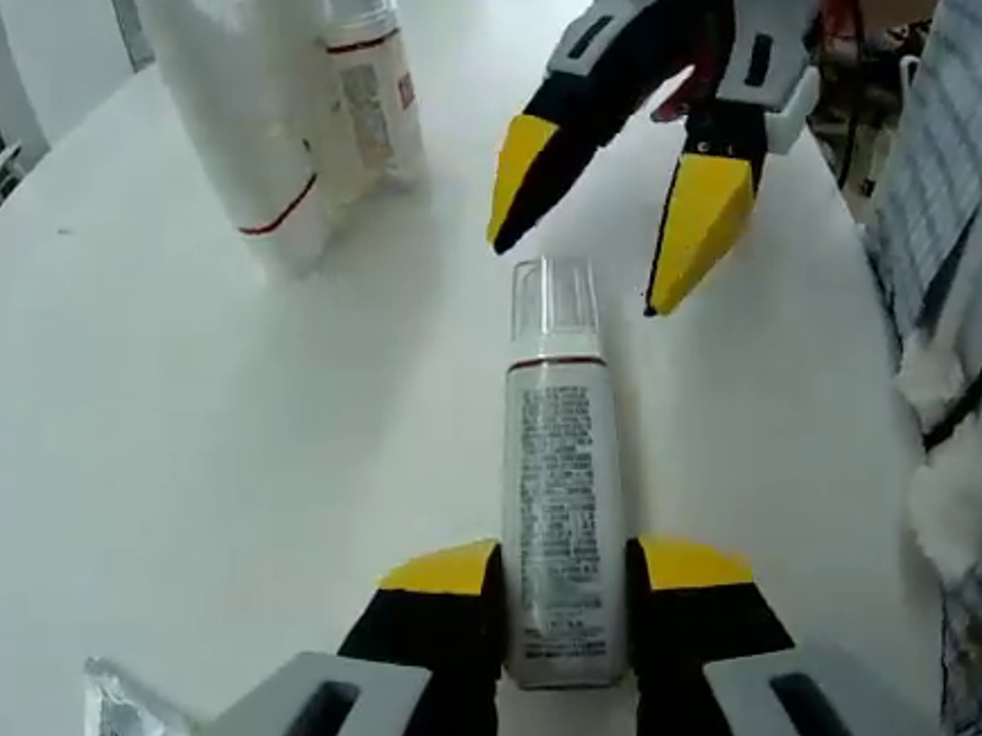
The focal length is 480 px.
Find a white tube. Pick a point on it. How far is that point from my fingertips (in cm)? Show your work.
Where the fingertips would meet: at (547, 507), depth ≈ 12.4 cm
White tube: at (563, 542), depth ≈ 9.2 cm
Forward = object depth - fingertip depth = 9.2 - 12.4 = -3.2 cm
Right of the fingertips ≈ 0.4 cm
Down from the fingertips ≈ -0.5 cm
Total distance = √(forward² + right² + down²) = √((-3.2)² + 0.4² + (-0.5)²) = 3.3 cm
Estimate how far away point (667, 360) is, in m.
0.16
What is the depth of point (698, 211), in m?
0.13
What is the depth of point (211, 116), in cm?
12.2
